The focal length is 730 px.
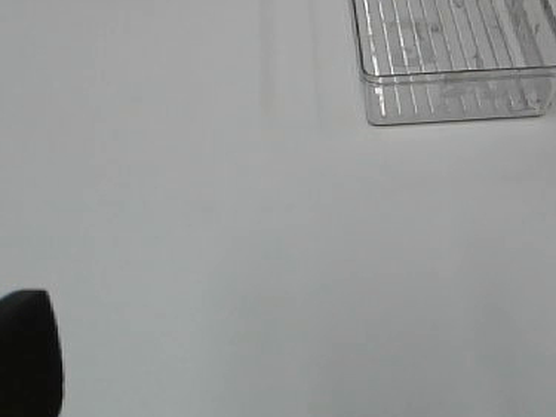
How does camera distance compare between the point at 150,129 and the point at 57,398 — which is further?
the point at 150,129

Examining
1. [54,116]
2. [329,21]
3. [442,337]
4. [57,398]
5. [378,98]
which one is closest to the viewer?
[57,398]

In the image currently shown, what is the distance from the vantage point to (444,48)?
0.512 meters

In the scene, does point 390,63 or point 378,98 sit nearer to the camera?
point 378,98

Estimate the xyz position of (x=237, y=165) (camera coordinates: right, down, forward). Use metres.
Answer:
(-0.025, -0.027, 0.462)

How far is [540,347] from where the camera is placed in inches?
14.78

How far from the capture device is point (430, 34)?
0.522m

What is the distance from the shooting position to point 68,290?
418 mm

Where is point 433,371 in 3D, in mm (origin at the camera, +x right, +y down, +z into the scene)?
(79, 82, 373)

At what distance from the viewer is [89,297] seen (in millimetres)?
414

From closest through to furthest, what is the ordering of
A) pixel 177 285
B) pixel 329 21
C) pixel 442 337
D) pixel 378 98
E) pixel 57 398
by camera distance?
pixel 57 398 → pixel 442 337 → pixel 177 285 → pixel 378 98 → pixel 329 21

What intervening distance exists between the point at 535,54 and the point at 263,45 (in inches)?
7.61

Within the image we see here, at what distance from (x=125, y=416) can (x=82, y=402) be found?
23mm

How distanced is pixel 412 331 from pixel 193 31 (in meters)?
0.280

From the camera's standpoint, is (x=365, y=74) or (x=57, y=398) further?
(x=365, y=74)

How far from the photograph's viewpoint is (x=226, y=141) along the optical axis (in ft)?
1.555

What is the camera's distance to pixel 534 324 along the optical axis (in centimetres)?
38.3

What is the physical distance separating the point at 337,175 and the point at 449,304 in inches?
4.25

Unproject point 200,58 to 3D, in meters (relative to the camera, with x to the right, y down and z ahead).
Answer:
(-0.055, -0.106, 0.521)

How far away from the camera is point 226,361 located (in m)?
0.386

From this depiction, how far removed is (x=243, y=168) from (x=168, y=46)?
0.129 meters

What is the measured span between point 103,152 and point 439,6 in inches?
10.58

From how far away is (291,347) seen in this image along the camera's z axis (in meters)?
0.387
